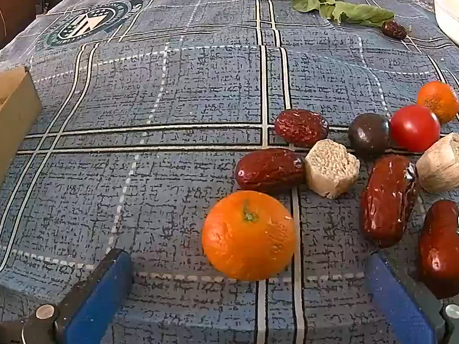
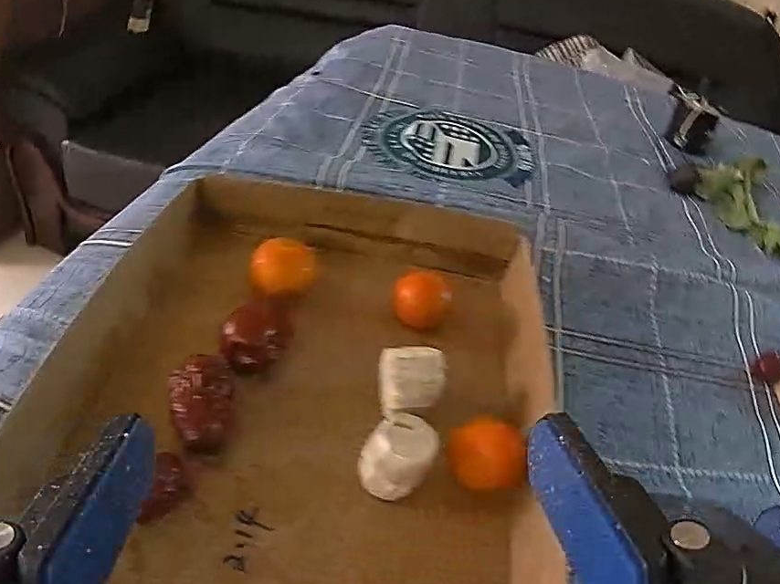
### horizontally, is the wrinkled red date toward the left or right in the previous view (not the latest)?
Right.

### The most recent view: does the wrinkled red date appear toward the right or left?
Left.

